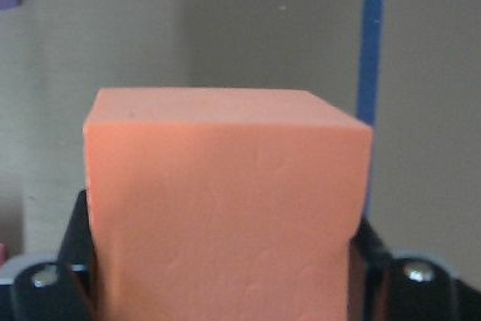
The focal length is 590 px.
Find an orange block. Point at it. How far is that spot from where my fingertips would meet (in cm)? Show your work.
Where the fingertips would meet: pixel (214, 218), depth ≈ 15.9 cm
Orange block: pixel (227, 191), depth ≈ 12.8 cm
Forward = object depth - fingertip depth = 12.8 - 15.9 = -3.1 cm
Right of the fingertips ≈ 0.1 cm
Down from the fingertips ≈ -1.4 cm
Straight-line distance = √(forward² + right² + down²) = √((-3.1)² + 0.1² + (-1.4)²) = 3.4 cm
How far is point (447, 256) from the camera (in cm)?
30.4
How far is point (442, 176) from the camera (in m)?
0.297
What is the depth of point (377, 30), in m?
0.286
